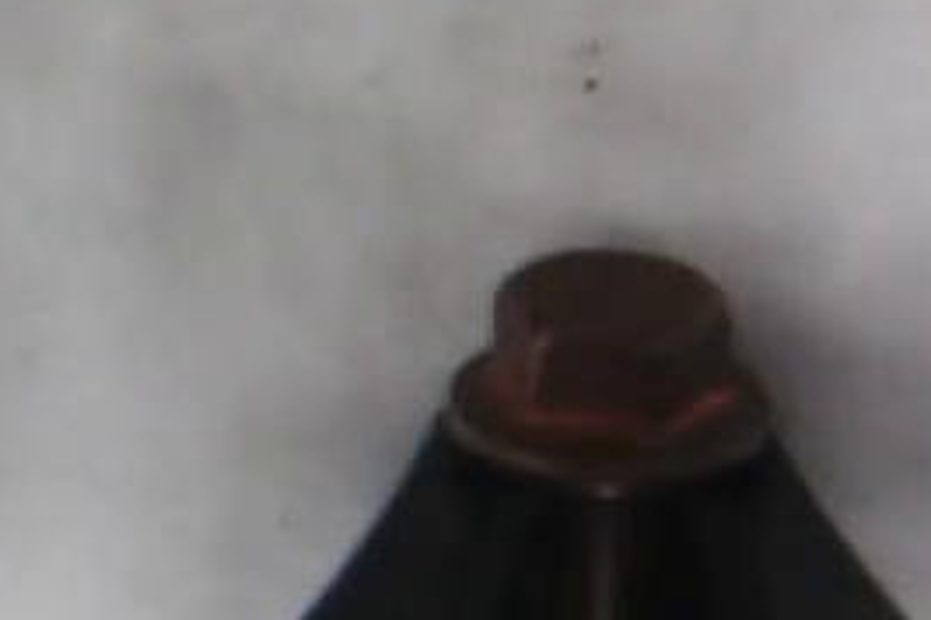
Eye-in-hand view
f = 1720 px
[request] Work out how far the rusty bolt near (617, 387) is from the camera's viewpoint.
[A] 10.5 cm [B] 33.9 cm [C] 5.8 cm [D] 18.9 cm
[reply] A
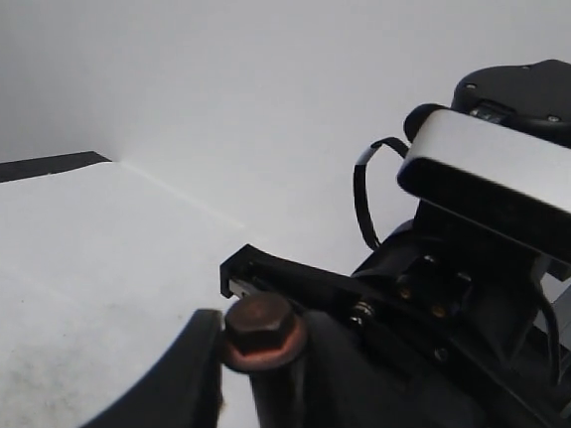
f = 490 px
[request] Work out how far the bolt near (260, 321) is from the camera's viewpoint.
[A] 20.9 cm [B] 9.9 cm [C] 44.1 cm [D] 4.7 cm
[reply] B
